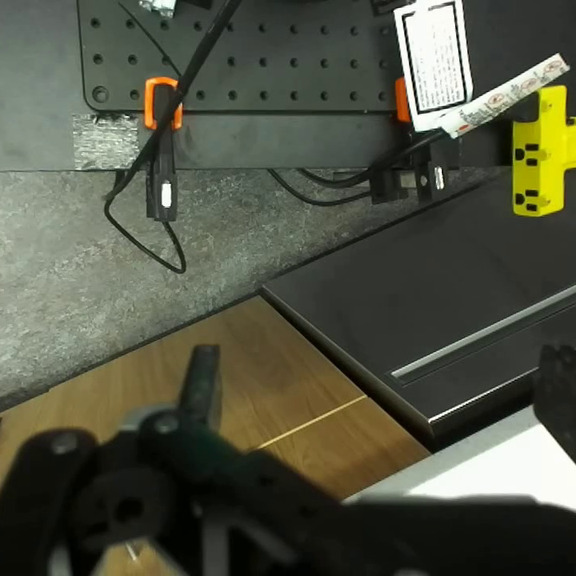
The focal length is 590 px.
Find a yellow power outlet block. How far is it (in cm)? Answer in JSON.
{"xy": [557, 141], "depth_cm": 49.6}
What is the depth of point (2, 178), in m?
1.166
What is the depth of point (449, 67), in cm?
46.7
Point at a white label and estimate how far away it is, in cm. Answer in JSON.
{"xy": [442, 77], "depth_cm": 46.7}
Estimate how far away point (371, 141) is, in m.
0.508
